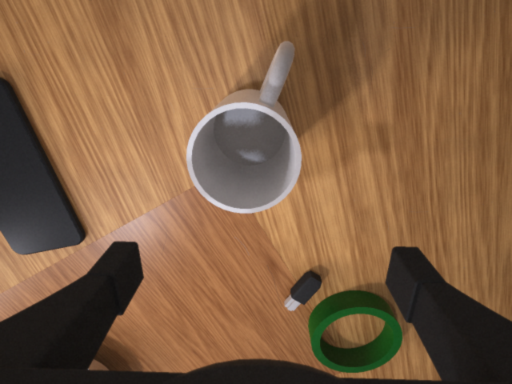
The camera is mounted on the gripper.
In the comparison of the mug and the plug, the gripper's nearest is the mug.
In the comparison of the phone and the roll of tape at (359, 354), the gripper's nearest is the phone.
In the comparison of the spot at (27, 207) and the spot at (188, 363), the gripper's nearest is the spot at (27, 207).
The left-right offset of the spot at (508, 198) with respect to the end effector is 0.222 meters right.
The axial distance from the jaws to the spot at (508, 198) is 0.166 meters.
